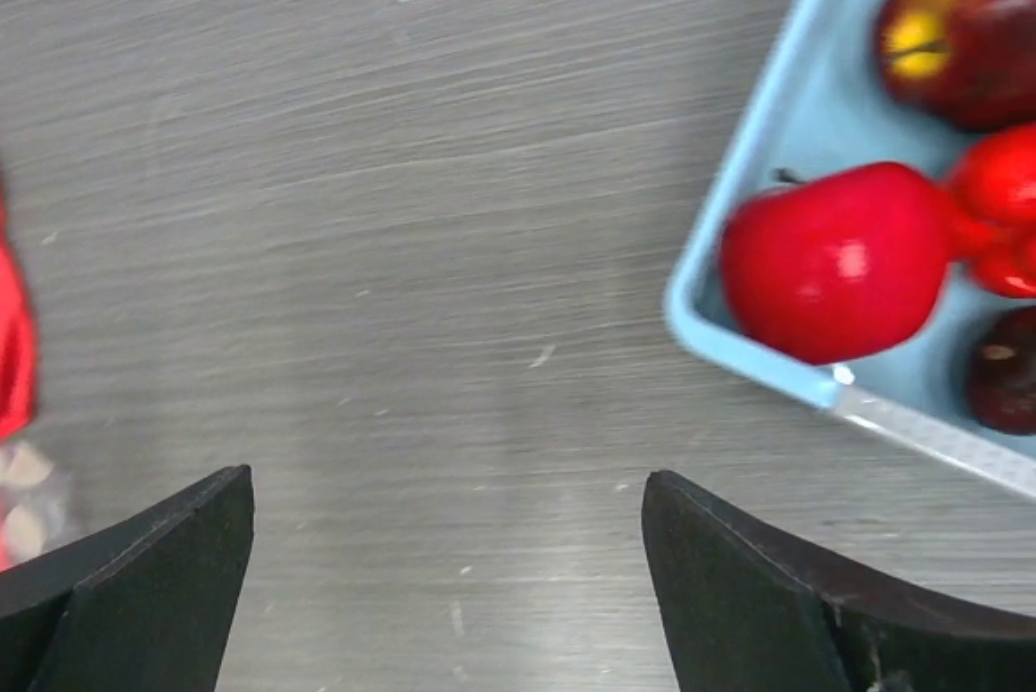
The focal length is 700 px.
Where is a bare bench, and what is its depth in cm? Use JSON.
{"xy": [429, 231], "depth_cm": 36.5}
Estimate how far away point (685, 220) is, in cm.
33.1
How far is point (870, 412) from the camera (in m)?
0.232
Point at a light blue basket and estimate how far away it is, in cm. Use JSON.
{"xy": [765, 115], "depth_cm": 24.7}
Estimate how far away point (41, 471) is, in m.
0.424
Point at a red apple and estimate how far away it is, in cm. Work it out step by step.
Pixel: (831, 258)
Edges: (818, 179), (862, 356)
Apparent span = √((862 - 818)² + (356 - 179)²) = 182 px
Real span ≈ 6.5 cm
Distance from the camera = focal length · real span / apparent span = 700 · 6.5 / 182 = 25.0 cm
